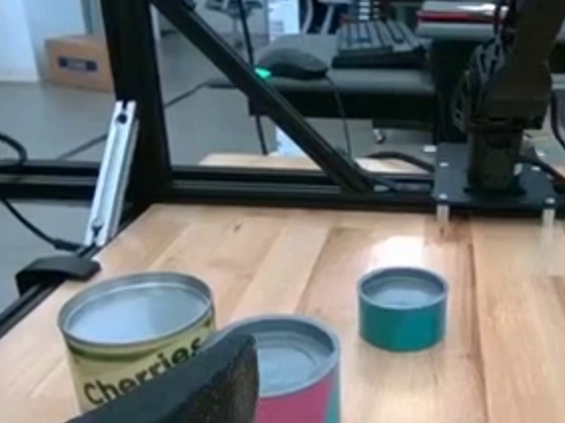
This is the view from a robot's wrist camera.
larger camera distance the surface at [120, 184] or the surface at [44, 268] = The surface at [120, 184]
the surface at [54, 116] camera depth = 420.3 cm
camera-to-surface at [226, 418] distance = 9.3 cm
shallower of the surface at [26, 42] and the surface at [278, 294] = The surface at [278, 294]
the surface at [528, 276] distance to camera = 51.6 cm
